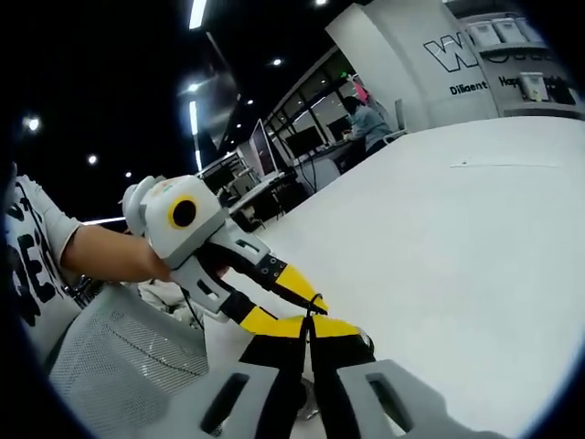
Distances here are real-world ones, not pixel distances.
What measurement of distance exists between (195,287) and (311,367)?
0.12 meters

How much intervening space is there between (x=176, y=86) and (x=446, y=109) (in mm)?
3040

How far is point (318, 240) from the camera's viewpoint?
36.4 cm

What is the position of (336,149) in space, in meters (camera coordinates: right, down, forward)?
(0.393, -0.803, 1.936)

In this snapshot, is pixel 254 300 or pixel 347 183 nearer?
pixel 254 300

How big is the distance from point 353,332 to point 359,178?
55.8 cm

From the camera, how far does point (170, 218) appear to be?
5.10 inches

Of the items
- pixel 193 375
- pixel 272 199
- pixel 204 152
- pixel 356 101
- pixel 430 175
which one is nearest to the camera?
pixel 193 375

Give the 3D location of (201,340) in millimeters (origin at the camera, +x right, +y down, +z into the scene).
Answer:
(-170, 200, 260)

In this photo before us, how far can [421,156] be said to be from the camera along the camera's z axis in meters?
0.47

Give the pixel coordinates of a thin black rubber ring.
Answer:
[317,300]

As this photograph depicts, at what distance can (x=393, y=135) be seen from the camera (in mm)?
1735

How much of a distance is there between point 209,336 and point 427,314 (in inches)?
11.92

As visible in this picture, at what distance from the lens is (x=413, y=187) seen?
339mm

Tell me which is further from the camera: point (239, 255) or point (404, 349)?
point (239, 255)

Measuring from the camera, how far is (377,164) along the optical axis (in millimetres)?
630

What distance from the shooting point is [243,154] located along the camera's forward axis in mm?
4670

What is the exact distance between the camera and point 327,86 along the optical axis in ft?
10.00
